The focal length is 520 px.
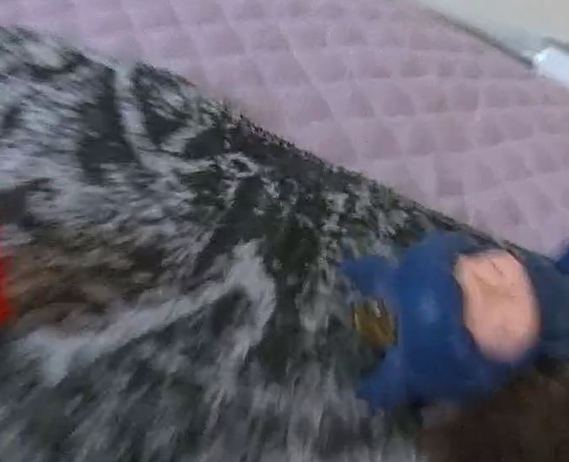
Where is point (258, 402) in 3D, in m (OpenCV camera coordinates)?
(-0.009, 0.056, 0.174)

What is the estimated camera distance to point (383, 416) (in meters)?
0.182

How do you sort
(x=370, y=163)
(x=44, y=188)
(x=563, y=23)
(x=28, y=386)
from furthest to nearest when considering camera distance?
1. (x=563, y=23)
2. (x=370, y=163)
3. (x=44, y=188)
4. (x=28, y=386)

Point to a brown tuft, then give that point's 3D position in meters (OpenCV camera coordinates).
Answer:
[524, 459], at (0.089, 0.085, 0.178)

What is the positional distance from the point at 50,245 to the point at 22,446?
73 mm

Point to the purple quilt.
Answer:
[347, 81]

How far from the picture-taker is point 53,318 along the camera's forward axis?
17.1 centimetres

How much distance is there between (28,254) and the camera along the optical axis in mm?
182

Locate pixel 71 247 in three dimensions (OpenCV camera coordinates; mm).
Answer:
(-78, 4, 189)

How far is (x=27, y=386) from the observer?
155 mm

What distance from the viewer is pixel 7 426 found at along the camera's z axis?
0.146 m

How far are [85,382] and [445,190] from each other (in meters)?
0.194

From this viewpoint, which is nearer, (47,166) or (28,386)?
(28,386)

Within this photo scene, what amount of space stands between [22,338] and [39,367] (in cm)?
1.2

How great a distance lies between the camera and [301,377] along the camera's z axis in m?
0.184

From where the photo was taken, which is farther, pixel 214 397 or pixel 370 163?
pixel 370 163

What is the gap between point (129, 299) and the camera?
0.184m

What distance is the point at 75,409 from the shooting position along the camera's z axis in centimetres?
15.5

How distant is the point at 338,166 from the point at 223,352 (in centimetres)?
11.4
